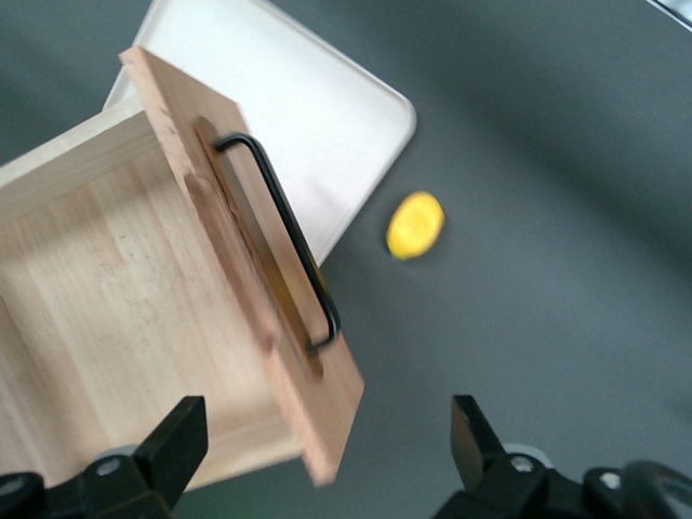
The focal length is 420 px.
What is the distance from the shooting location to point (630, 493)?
84mm

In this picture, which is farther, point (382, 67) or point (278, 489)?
point (278, 489)

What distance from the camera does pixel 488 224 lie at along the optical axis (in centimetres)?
52.0

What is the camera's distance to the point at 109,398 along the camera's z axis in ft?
1.259

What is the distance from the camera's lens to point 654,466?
0.310 feet

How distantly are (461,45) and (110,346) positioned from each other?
0.500m

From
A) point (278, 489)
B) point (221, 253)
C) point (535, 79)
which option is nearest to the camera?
point (221, 253)

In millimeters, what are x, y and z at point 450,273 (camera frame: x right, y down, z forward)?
(128, 17, 537)

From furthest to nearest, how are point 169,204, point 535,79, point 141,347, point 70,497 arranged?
point 535,79 > point 141,347 > point 169,204 > point 70,497

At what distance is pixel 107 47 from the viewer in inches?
22.65

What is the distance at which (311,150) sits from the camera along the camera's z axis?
54.3 centimetres

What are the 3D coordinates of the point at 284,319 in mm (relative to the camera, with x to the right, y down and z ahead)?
(-38, 34, 241)

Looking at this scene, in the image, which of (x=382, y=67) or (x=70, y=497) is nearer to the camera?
(x=70, y=497)

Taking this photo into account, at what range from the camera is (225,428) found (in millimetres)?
365

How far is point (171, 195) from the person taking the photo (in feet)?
1.116

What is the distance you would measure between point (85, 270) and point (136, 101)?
18.3 cm

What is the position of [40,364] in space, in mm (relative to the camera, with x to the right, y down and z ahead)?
(-293, 99, 390)

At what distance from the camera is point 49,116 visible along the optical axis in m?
0.609

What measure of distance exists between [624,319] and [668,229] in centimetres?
11.7

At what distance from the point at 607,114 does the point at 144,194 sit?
0.502 metres

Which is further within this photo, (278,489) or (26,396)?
(278,489)

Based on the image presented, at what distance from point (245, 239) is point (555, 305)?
43.5 centimetres

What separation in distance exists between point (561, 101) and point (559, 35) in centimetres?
7.4
